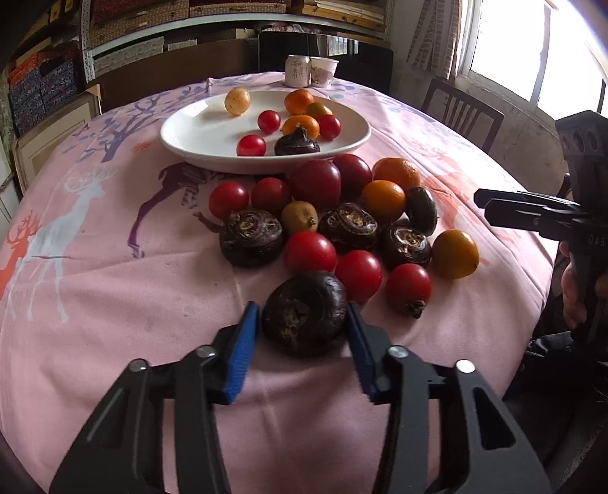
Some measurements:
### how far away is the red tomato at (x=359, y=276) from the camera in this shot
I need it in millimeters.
Approximately 125 mm.

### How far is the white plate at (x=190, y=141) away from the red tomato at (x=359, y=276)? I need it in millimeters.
About 247 mm apart.

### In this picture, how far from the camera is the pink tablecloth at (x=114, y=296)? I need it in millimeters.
It's about 119 mm away.

